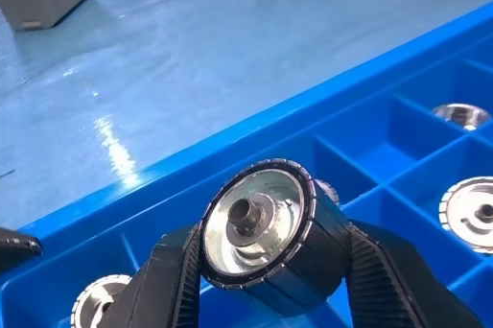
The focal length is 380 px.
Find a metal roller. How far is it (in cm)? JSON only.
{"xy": [275, 241], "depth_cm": 8.6}
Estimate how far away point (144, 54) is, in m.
0.415
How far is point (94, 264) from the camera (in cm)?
17.1
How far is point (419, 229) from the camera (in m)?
0.160
